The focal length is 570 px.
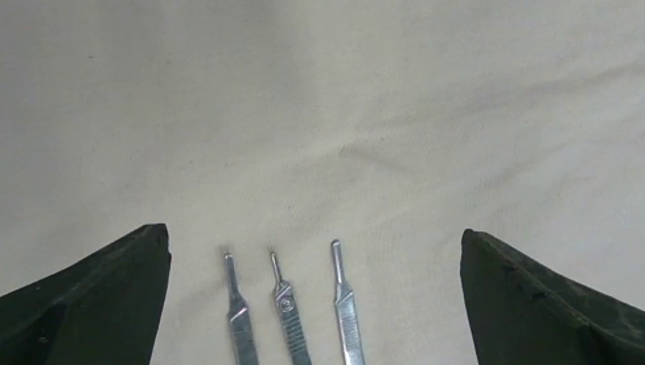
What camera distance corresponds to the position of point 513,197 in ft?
0.909

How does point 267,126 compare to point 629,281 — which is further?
point 629,281

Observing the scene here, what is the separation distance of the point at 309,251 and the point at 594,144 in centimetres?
14.8

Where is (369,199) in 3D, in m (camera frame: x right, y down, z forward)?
(0.021, 0.007, 0.257)

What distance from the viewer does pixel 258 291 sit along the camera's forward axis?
261 millimetres

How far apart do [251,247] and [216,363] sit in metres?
0.063

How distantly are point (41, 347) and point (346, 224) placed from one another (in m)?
0.184

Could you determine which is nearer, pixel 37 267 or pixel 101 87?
pixel 101 87

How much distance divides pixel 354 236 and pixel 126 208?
10.0cm

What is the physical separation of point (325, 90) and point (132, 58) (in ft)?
0.246

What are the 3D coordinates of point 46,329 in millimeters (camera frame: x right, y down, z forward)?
(-41, 22, 84)

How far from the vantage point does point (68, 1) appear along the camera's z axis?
0.195 metres

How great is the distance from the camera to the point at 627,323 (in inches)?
3.28

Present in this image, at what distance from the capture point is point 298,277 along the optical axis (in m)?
0.264

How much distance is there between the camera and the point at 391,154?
25.0 cm

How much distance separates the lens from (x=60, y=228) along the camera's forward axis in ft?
0.741

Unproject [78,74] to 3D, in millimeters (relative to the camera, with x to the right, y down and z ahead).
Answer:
(-88, -39, 205)

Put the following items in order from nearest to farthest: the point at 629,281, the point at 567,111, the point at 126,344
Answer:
the point at 126,344 < the point at 567,111 < the point at 629,281

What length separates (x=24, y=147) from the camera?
21.0 centimetres

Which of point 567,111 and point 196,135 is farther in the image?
point 567,111

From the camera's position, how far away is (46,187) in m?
0.218

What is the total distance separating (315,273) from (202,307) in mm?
53

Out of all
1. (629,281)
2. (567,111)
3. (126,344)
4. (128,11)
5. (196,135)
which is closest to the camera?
(126,344)
